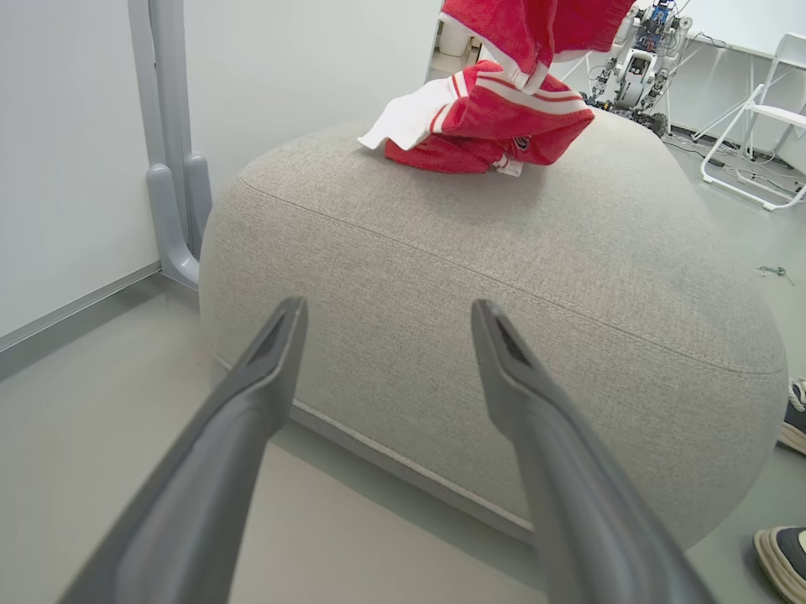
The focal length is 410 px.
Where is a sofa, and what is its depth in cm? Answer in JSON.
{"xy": [510, 268], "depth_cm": 32.0}
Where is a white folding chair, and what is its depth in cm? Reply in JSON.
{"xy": [791, 117], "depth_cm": 184.9}
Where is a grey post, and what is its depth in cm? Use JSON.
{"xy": [170, 151], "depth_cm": 60.6}
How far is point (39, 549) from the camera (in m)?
0.380
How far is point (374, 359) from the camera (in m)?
0.357
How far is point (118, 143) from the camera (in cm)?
52.9
